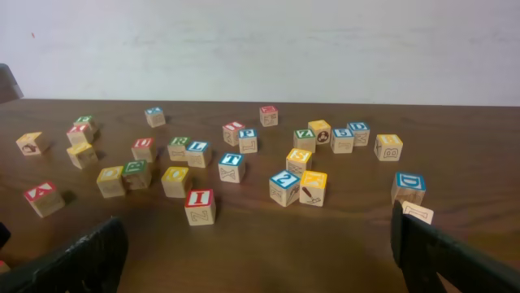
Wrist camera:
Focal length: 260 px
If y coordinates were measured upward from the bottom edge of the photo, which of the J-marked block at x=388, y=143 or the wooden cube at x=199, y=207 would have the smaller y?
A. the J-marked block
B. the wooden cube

B.

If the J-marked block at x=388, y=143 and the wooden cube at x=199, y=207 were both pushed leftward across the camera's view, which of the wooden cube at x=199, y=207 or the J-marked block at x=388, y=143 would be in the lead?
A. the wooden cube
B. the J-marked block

A.

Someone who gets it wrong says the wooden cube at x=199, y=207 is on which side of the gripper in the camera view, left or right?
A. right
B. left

A.

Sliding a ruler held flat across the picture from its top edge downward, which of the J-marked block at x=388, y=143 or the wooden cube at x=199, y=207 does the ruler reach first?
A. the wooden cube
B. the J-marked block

B.

